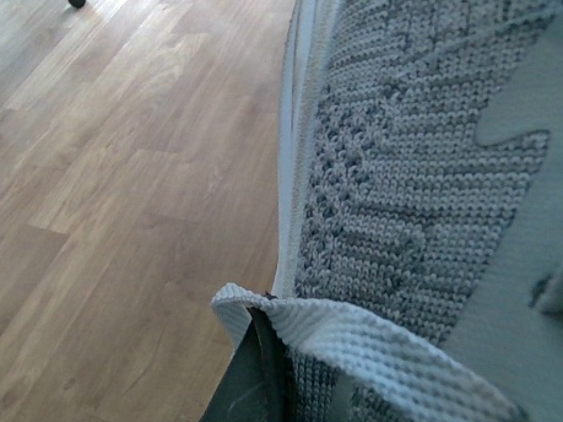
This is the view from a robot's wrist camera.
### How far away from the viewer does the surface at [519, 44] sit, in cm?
From the lens, the surface at [519, 44] is about 7.3 cm away.

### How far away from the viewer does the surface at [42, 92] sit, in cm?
From the lens, the surface at [42, 92] is about 105.6 cm away.

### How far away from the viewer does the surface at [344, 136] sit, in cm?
From the lens, the surface at [344, 136] is about 8.9 cm away.

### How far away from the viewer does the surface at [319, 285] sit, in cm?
From the lens, the surface at [319, 285] is about 8.5 cm away.

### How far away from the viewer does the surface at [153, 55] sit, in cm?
From the lens, the surface at [153, 55] is about 102.5 cm away.

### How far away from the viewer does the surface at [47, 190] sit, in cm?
From the lens, the surface at [47, 190] is about 86.5 cm away.

